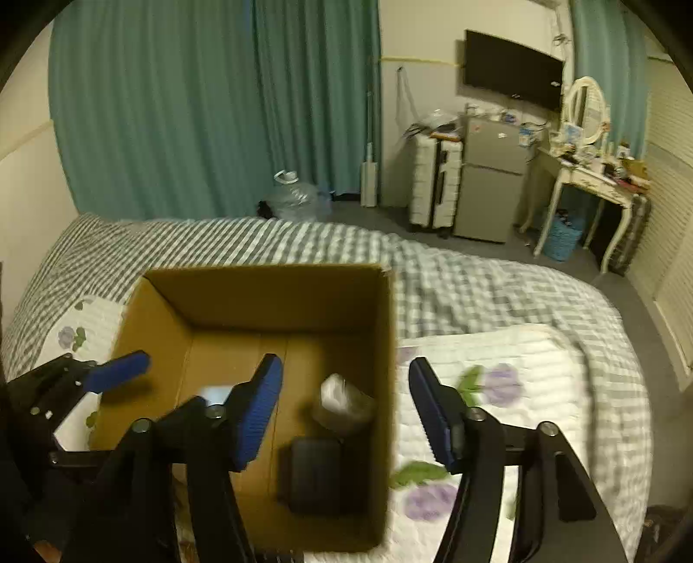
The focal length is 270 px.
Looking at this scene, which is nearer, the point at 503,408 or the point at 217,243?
the point at 503,408

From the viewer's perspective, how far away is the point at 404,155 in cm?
173.2

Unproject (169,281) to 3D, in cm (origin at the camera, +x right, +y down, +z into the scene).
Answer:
(-15.8, -0.8, 20.1)

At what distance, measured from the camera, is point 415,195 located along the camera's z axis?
4.935ft

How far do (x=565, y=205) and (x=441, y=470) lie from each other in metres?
2.062

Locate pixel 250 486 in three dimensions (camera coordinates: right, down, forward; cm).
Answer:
(-8.7, 17.8, 18.4)

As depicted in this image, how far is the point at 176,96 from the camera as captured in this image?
888mm

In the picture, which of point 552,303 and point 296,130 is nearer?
point 552,303

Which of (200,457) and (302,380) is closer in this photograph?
(200,457)

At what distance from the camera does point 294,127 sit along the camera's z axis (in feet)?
5.878

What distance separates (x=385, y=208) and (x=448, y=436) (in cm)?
208.2

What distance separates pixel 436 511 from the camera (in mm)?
158

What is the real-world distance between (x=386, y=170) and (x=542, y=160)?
116.0 centimetres

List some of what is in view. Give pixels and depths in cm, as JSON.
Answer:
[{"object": "floral quilt", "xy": [520, 390], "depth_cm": 20.6}, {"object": "dark case", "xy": [316, 472], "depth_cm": 16.7}, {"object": "grey checked bedspread", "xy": [477, 286], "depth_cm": 32.0}]

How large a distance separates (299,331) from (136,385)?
0.573ft

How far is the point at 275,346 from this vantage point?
0.265 m

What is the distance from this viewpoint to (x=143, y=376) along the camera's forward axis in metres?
0.184

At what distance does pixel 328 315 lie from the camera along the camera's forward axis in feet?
0.785
